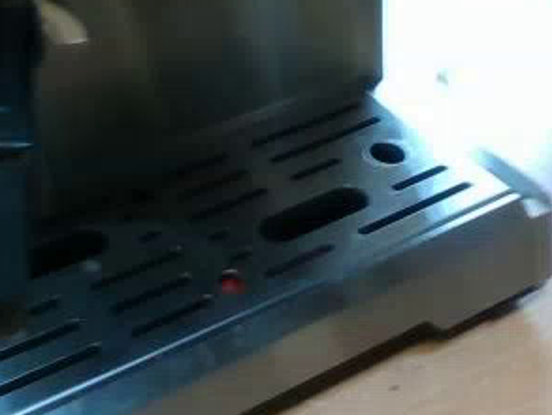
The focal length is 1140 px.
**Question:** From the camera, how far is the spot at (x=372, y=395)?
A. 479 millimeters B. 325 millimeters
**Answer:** A

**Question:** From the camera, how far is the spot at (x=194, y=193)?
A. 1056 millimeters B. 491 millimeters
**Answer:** B

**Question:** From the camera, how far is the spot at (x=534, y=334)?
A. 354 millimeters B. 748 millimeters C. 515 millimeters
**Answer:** C

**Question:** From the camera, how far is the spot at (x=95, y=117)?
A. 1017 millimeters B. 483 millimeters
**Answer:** B

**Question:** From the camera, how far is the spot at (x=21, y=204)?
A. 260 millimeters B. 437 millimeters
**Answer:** A

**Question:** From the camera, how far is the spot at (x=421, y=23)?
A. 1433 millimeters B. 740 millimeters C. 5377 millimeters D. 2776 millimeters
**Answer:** B

